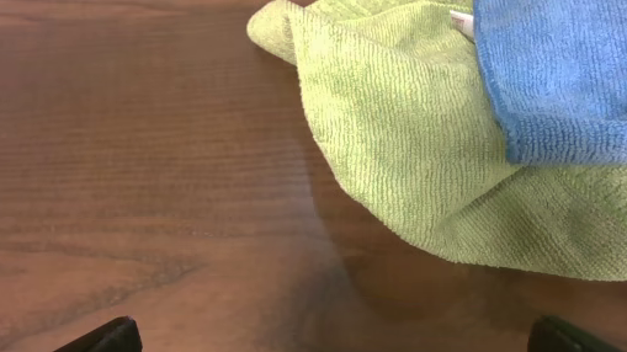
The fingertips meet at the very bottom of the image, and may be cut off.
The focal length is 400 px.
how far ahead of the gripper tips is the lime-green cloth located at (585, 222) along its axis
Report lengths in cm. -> The lime-green cloth: 7.3 centimeters.
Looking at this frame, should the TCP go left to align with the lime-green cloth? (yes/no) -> no
